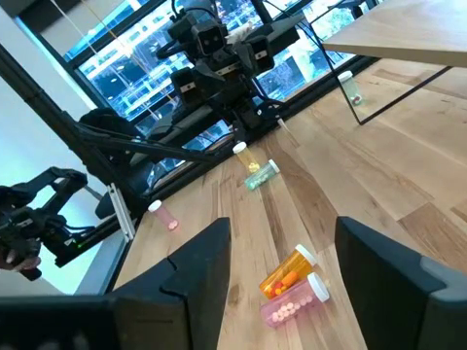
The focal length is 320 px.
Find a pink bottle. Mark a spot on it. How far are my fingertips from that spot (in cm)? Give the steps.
Where the fingertips would meet: pixel (289, 228), depth ≈ 10.9 cm
Pink bottle: pixel (306, 295), depth ≈ 30.3 cm
Forward = object depth − fingertip depth = 30.3 − 10.9 = 19.4 cm
Right of the fingertips ≈ 3.6 cm
Down from the fingertips ≈ 9.7 cm
Straight-line distance = √(forward² + right² + down²) = √(19.4² + 3.6² + 9.7²) = 22.0 cm
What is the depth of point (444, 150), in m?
0.356
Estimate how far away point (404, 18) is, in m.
0.322
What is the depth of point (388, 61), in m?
0.665
